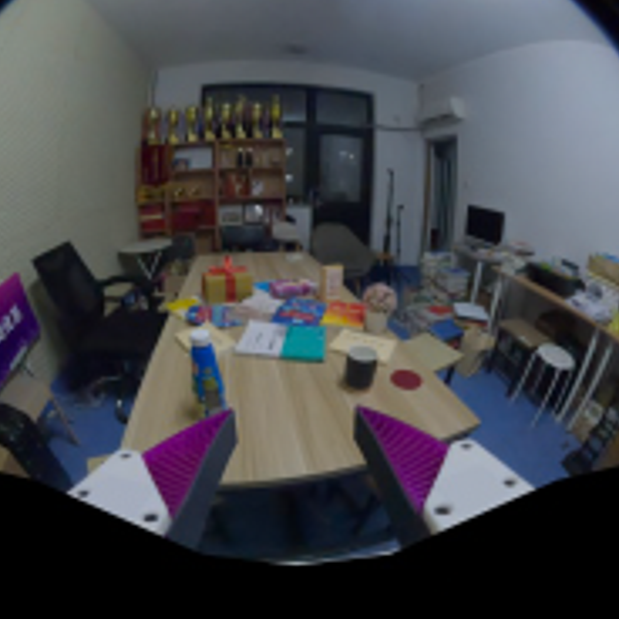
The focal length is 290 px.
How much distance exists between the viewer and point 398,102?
3.356 m

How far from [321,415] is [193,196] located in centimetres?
336.0

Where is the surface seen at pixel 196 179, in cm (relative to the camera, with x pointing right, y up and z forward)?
(-138.3, 159.2, 318.7)

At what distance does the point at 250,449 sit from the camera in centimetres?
54.4

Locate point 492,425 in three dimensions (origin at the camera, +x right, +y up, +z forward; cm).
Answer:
(119.6, -76.3, 151.7)

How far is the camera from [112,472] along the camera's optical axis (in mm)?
72

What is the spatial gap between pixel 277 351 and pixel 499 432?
158.3cm

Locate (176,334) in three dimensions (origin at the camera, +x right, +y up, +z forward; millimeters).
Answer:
(-459, -91, 944)

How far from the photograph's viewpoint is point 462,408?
654 mm

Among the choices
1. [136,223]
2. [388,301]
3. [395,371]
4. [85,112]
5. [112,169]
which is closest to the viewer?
[395,371]

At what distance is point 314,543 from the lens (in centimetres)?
89.9

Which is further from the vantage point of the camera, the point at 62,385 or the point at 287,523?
the point at 62,385

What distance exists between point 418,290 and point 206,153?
2932 mm

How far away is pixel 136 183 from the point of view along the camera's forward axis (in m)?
2.846

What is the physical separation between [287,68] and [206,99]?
3.734 ft

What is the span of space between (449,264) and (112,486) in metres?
3.008

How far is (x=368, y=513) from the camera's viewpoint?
86.2 centimetres

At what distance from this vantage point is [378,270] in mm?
4186

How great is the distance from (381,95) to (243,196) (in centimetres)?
249.7

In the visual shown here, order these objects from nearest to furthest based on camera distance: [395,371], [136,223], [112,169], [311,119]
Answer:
1. [395,371]
2. [112,169]
3. [136,223]
4. [311,119]

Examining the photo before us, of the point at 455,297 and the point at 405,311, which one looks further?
the point at 405,311

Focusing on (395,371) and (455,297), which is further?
(455,297)

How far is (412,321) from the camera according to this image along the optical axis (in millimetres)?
2598
